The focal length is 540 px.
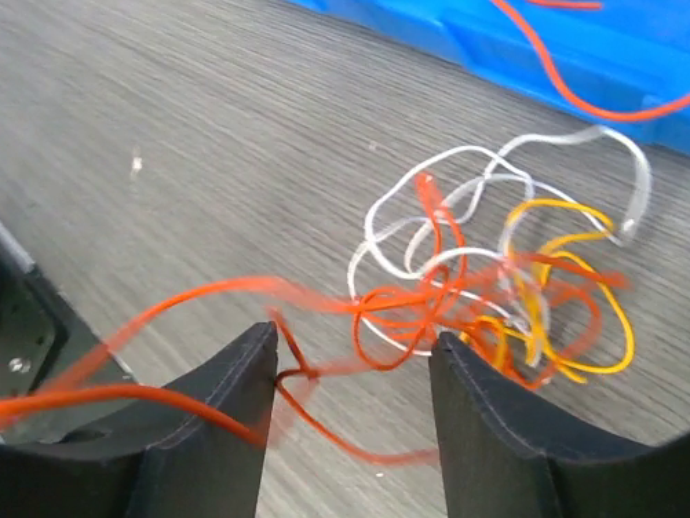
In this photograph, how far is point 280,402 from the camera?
0.811 feet

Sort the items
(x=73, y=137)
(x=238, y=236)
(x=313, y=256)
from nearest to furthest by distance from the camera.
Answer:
1. (x=313, y=256)
2. (x=238, y=236)
3. (x=73, y=137)

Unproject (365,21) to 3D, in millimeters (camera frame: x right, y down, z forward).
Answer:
(9, -97, 224)

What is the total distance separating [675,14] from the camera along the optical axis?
0.619 feet

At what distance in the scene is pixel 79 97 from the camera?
15.16 inches

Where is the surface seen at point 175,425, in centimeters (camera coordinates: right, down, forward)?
(-2.5, 2.5, 8.1)

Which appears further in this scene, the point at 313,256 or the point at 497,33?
the point at 313,256

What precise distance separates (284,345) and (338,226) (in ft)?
0.199

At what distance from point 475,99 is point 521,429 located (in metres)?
0.175

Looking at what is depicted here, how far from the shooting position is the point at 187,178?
1.014 feet

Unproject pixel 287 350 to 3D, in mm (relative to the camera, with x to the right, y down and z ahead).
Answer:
(-27, 43, 251)

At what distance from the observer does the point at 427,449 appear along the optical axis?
0.207 meters

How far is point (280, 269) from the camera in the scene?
0.860ft

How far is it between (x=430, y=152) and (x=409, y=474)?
0.133m

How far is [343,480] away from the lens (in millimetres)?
223

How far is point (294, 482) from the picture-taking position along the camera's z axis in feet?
0.773

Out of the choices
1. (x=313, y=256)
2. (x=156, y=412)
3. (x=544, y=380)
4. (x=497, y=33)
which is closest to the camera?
(x=156, y=412)

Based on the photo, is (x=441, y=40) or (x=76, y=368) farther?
(x=76, y=368)

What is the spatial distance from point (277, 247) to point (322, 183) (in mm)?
38

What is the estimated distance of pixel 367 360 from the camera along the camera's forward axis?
0.748 feet

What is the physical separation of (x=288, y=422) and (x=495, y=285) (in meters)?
0.112

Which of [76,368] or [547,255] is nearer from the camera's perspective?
[547,255]

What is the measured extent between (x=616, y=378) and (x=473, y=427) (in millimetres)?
111
